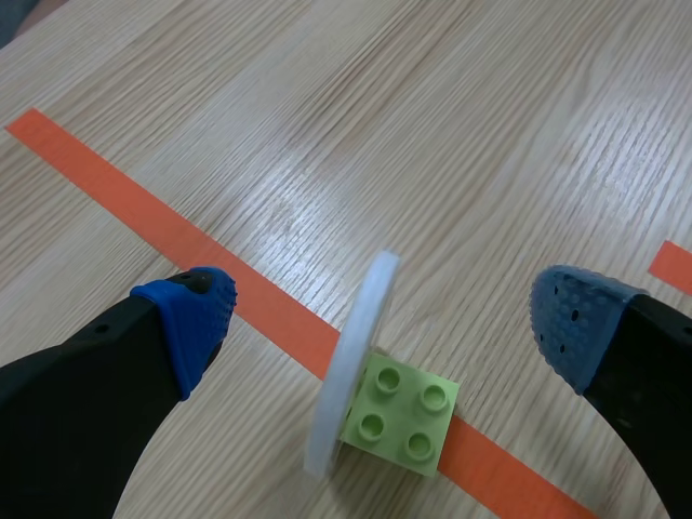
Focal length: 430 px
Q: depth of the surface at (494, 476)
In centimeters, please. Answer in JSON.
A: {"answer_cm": 15.5}
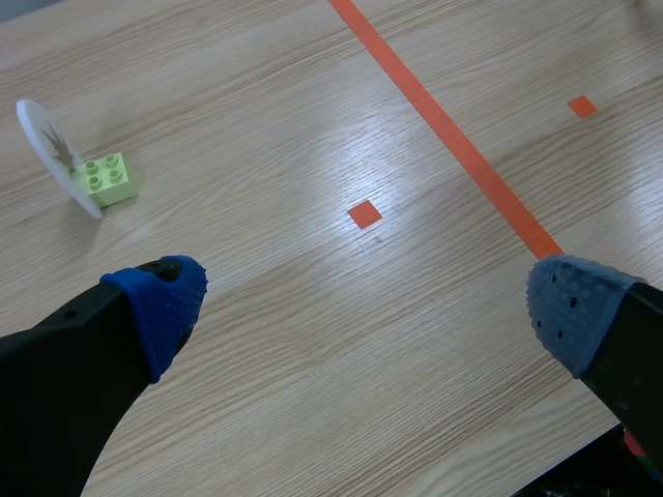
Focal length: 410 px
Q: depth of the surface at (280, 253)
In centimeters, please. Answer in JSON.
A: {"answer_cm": 31.2}
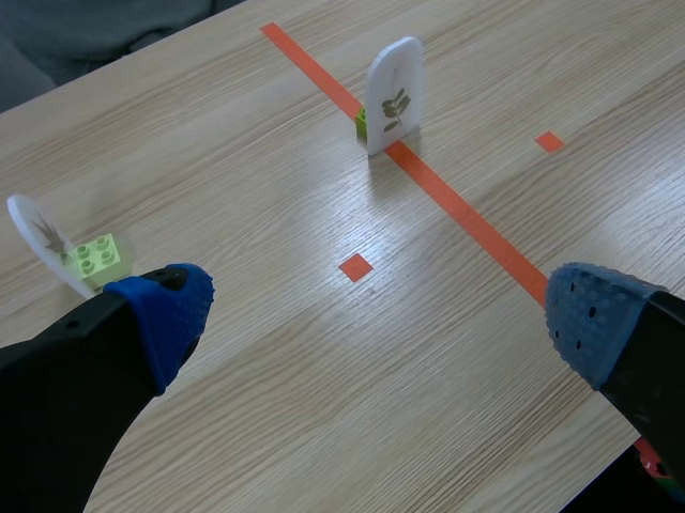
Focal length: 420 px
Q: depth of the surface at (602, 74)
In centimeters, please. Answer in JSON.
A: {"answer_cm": 40.4}
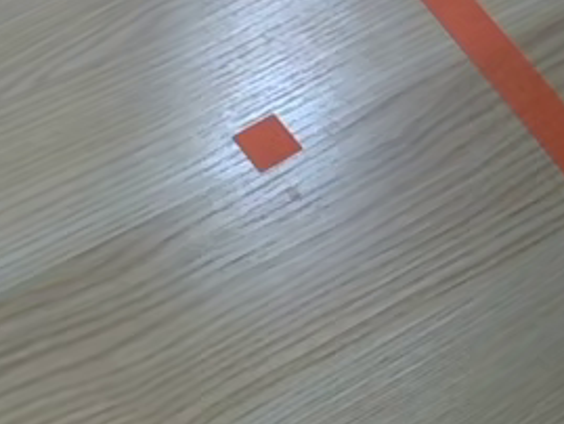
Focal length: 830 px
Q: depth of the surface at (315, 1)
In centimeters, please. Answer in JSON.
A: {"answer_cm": 35.1}
